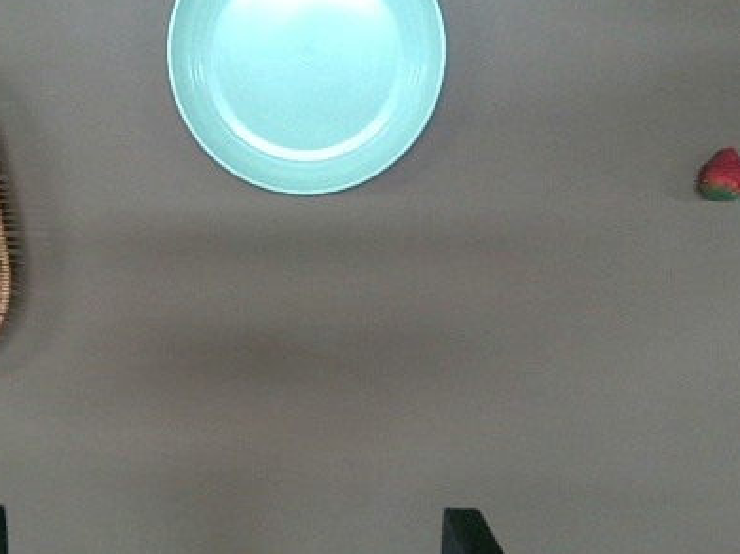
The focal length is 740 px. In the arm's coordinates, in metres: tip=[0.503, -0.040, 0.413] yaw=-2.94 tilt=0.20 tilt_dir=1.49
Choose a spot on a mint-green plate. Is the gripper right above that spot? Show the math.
Mint-green plate: pixel (308, 27)
Spot straight below the gripper: (288, 182)
Gap right in the picture: about 0.015 m
Gap up in the picture: about 0.110 m
Picture right, in the arm's axes = (cos(yaw), sin(yaw)) = (cos(-2.94), sin(-2.94)) = (-0.980, -0.200)
Picture up, in the arm's axes = (-sin(yaw), cos(yaw)) = (0.200, -0.980)
Move = gap right * picture right + gap up * picture up = 0.015 * (-0.980, -0.200) + 0.110 * (0.200, -0.980) = (0.007, -0.111) m
New position = tip + move = (0.503, -0.040) + (0.007, -0.111) = (0.510, -0.151) m
Distance to move = sqrt(0.007^2 + (-0.111)^2) = 0.111 m
Lined up (within 0.02 m)? 0.111 >= 0.02, so no
